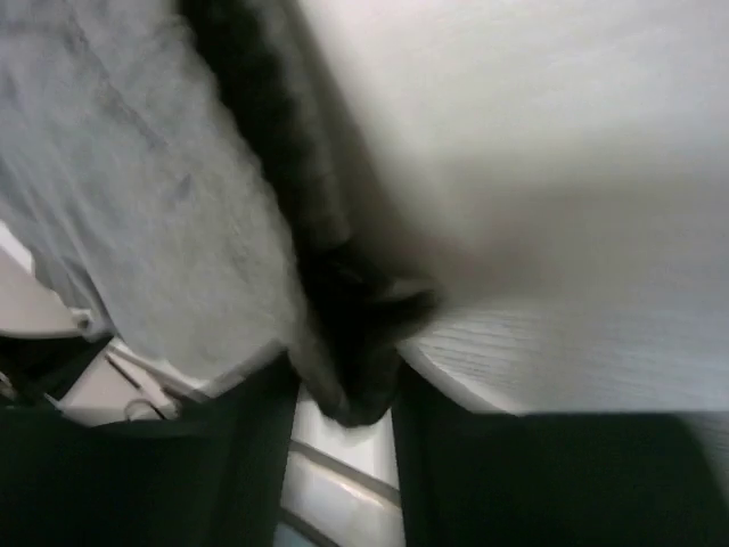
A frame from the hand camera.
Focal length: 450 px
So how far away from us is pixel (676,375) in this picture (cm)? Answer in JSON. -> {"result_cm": 9.0}
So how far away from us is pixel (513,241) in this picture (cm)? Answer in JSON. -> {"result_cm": 9.0}
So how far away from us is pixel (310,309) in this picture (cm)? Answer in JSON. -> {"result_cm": 12.7}
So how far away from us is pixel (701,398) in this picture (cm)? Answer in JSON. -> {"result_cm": 9.1}
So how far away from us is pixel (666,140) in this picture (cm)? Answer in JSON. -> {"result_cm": 6.2}
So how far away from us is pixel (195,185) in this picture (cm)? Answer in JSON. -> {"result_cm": 13.9}
